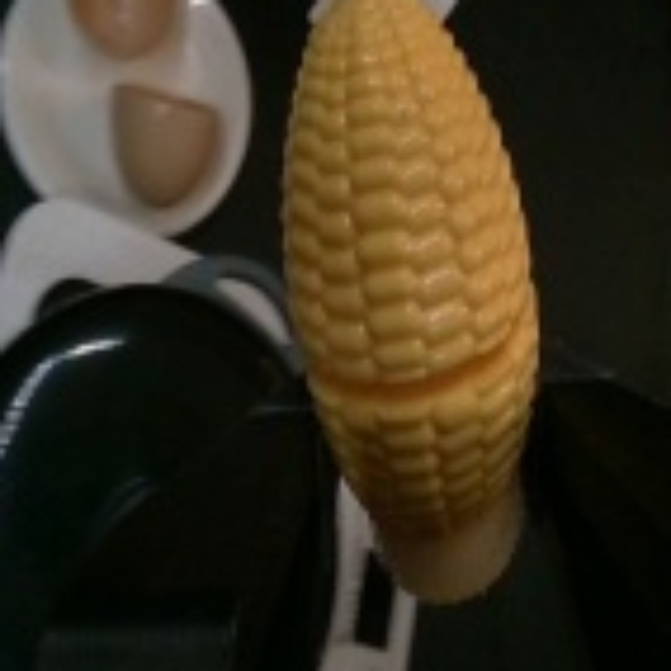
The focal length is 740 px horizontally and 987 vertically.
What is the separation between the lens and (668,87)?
455 mm

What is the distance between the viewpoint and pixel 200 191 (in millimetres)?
322

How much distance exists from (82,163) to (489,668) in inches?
9.84

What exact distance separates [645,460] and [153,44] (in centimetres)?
27.1

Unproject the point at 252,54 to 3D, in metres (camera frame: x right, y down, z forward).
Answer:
(-0.039, -0.099, 0.344)

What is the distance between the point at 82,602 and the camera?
0.077 metres

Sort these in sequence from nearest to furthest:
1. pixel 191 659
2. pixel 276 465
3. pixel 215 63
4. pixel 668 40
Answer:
pixel 191 659
pixel 276 465
pixel 215 63
pixel 668 40

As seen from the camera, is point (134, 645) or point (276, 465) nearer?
point (134, 645)

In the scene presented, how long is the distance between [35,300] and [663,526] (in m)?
0.263

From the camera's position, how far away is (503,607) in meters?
0.360

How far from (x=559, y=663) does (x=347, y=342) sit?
1.051 ft

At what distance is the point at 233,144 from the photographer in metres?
0.330

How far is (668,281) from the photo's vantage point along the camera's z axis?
43.3 cm

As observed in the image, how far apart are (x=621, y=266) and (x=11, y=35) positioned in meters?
0.326

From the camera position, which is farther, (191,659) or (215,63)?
(215,63)

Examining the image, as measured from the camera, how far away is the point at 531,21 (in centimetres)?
41.5

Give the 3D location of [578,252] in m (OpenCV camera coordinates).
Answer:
(0.138, -0.035, 0.407)

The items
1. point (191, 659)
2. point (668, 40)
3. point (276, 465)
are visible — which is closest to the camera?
point (191, 659)

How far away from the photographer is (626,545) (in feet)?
0.284

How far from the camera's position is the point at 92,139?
1.005ft

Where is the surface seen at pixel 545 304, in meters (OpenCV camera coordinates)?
(0.114, -0.013, 0.393)

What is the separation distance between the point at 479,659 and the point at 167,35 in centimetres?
25.6
